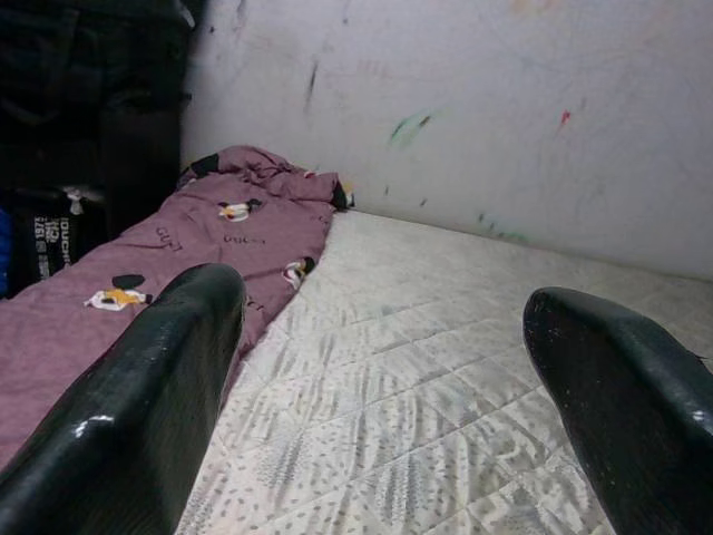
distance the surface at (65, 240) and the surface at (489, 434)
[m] 1.181 m
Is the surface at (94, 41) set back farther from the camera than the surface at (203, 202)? No
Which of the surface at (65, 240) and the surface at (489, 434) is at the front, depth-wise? The surface at (489, 434)
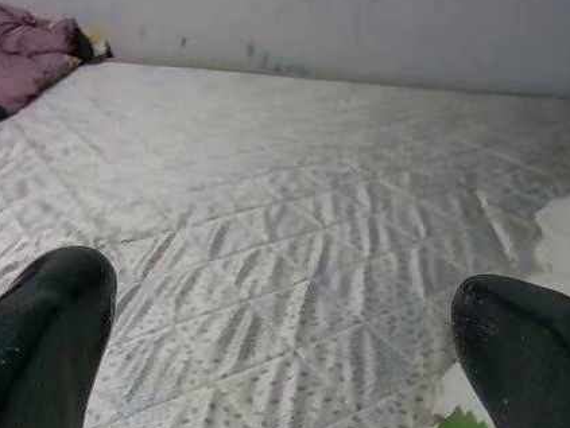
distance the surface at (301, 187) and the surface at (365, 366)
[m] 0.417 m
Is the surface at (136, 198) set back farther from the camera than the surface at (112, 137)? No
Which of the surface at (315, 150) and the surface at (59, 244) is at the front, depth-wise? The surface at (59, 244)
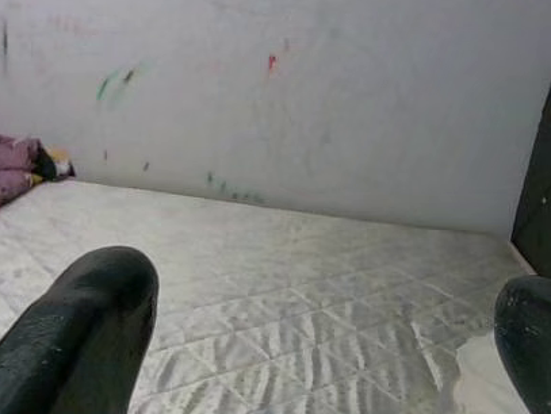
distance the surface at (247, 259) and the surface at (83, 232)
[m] 0.385 m
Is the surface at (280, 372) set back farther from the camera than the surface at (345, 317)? No
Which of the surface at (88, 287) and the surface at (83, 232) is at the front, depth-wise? The surface at (88, 287)
